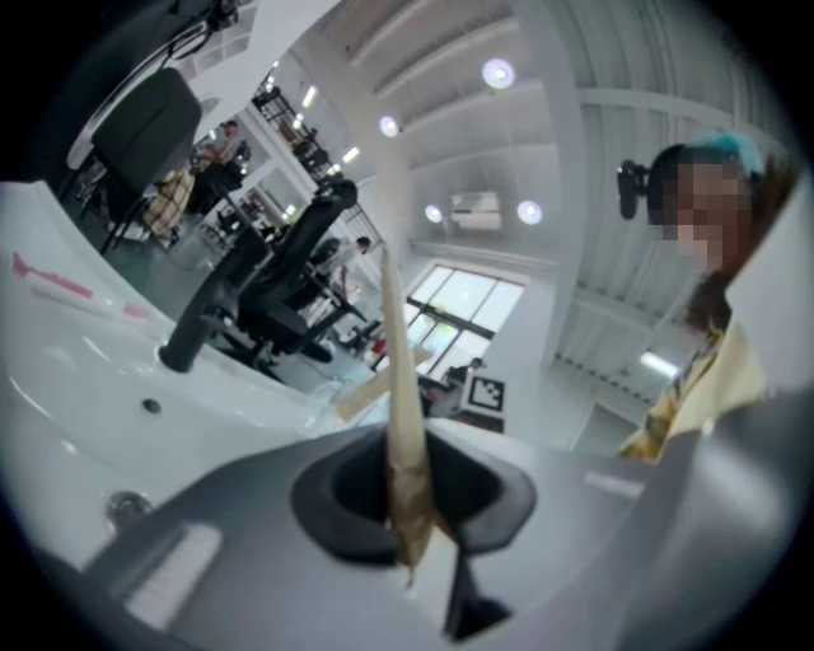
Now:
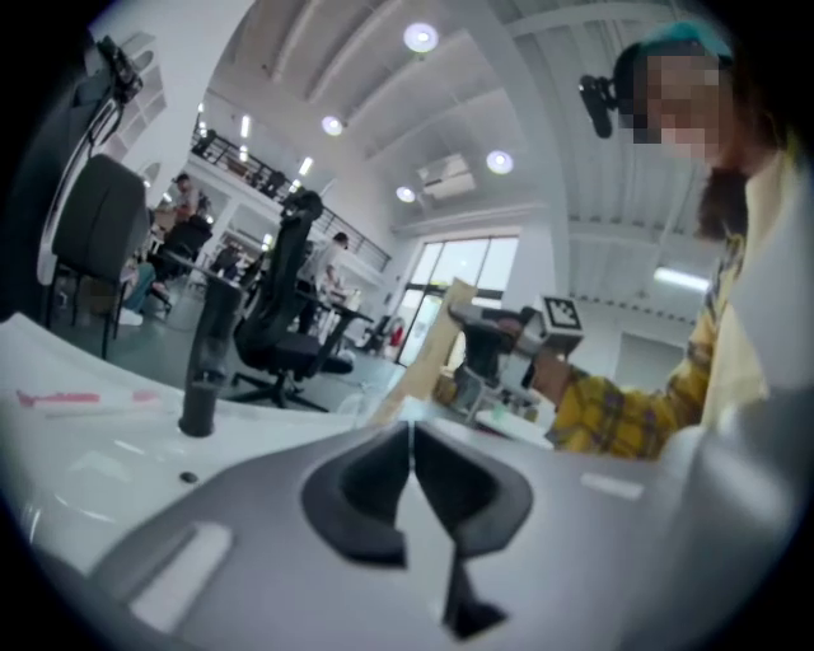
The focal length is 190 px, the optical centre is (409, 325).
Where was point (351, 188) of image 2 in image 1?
[385, 191]
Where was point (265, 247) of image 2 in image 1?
[285, 216]
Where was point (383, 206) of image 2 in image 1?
[409, 218]
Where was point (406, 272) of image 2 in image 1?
[410, 286]
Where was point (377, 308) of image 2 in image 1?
[371, 310]
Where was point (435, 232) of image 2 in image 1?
[449, 257]
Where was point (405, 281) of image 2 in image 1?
[406, 294]
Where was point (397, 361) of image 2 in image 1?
[373, 368]
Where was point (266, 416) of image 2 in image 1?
[244, 374]
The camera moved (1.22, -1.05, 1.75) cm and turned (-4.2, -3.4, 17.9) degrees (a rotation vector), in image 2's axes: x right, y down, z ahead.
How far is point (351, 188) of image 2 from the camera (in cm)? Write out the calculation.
Match in image 1: (385, 191)
Lens distortion: too large to triangulate
Depth ≈ 523.9 cm
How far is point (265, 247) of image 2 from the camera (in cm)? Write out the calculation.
Match in image 1: (285, 216)
Lens distortion: too large to triangulate
Depth ≈ 466.5 cm
